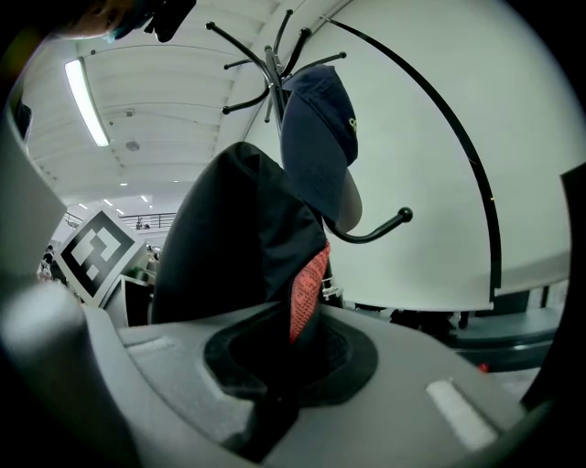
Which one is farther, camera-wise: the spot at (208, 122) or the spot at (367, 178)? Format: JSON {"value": "spot at (208, 122)"}
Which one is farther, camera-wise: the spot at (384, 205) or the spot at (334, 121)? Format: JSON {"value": "spot at (384, 205)"}
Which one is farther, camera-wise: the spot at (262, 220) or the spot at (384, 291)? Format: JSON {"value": "spot at (384, 291)"}
